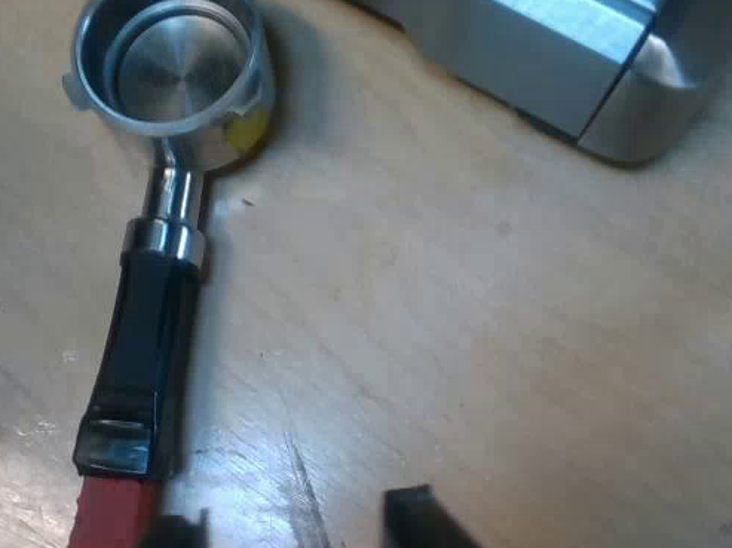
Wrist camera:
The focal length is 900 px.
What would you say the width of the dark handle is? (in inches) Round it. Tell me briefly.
The true width of the dark handle is 1 inch.
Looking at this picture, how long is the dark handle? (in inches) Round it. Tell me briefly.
Along its longest axis, the dark handle measures 3 inches.
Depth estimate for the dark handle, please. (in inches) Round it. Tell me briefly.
From where the picture was taken, the dark handle is about 11 inches away.
